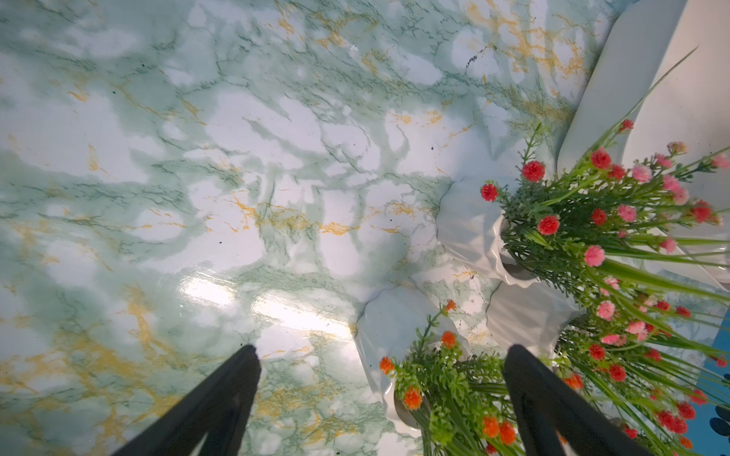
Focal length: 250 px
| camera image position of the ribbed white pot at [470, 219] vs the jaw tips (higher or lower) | Higher |
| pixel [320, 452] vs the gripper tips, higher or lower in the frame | Lower |
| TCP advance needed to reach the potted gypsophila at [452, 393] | 0.02 metres |
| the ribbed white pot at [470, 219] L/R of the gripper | Right |
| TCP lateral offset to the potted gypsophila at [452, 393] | Right: 0.04 metres |
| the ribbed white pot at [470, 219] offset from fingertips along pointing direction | 0.13 metres |
